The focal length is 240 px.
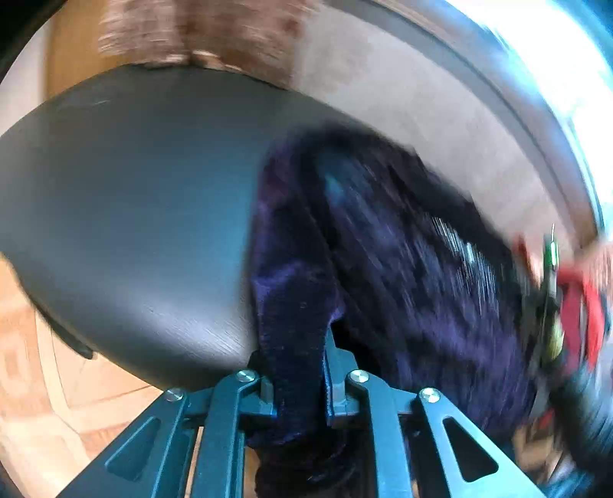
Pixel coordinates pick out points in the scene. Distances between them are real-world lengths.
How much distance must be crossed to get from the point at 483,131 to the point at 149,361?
742 millimetres

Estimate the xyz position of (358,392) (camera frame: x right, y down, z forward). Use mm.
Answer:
(19, 44, 72)

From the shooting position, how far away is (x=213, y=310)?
0.459 ft

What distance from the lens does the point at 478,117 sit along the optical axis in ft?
1.213

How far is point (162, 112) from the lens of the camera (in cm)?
22.2

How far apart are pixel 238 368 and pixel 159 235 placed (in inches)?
4.27

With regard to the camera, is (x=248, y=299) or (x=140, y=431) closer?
(x=140, y=431)

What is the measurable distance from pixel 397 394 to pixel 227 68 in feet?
1.848

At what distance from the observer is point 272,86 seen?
1.256 ft

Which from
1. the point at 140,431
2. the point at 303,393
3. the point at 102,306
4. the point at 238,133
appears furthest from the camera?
the point at 238,133

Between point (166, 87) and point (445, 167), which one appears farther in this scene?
point (445, 167)

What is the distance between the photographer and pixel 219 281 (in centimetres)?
15.2

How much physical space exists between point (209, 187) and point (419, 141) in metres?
0.541

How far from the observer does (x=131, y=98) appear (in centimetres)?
22.0

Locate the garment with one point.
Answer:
(402,268)

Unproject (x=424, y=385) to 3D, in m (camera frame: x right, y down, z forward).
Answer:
(0.091, 0.090, 0.142)

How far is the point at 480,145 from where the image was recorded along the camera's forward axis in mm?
431

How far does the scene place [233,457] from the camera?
0.141 ft
